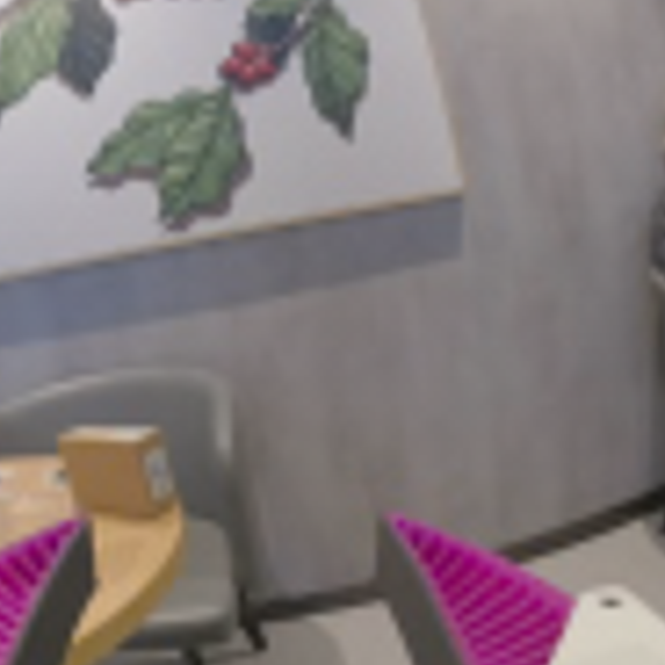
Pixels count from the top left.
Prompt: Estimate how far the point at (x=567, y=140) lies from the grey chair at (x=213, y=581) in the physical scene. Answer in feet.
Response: 4.6 ft.

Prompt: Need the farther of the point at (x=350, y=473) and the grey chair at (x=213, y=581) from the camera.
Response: The point at (x=350, y=473).

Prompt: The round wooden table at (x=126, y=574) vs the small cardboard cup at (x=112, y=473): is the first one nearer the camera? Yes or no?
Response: Yes.

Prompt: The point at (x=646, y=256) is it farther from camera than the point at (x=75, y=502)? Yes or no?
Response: Yes.

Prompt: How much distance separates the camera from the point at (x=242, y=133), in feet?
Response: 4.7 ft.

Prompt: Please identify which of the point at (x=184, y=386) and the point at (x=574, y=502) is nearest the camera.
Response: The point at (x=184, y=386).

